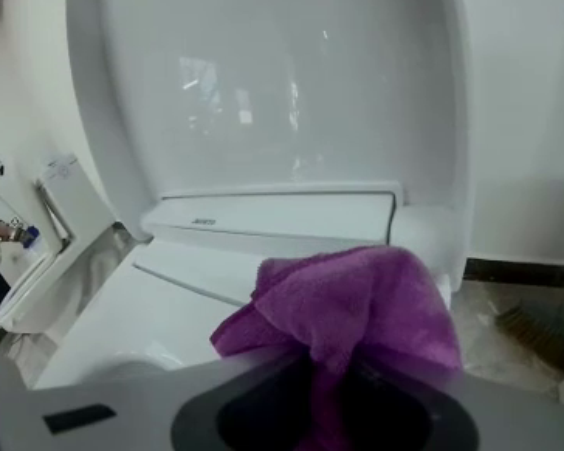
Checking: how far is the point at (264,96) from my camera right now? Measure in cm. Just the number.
17.3
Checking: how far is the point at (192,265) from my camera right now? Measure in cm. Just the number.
24.3
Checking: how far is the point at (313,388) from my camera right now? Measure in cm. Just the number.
8.9
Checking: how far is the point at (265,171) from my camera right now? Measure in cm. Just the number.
21.1
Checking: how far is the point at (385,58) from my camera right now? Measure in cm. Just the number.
11.2
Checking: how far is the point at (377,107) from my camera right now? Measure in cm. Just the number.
13.2
